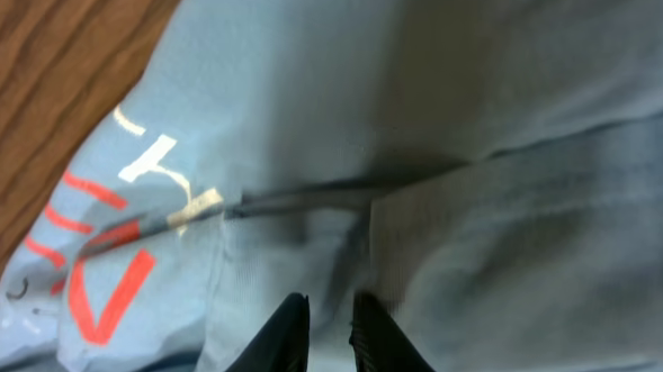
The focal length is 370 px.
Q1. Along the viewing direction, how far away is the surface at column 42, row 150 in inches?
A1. 5.4 in

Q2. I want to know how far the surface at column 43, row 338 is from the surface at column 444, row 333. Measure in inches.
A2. 8.3 in

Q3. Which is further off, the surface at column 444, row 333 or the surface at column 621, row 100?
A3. The surface at column 444, row 333

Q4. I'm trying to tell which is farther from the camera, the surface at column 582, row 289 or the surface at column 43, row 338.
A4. The surface at column 43, row 338

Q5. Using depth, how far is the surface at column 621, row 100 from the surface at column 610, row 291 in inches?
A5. 1.7 in

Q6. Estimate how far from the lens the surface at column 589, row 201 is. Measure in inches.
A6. 3.1 in

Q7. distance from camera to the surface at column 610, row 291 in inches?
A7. 3.3 in

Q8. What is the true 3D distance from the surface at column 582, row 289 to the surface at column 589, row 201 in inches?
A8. 0.8 in

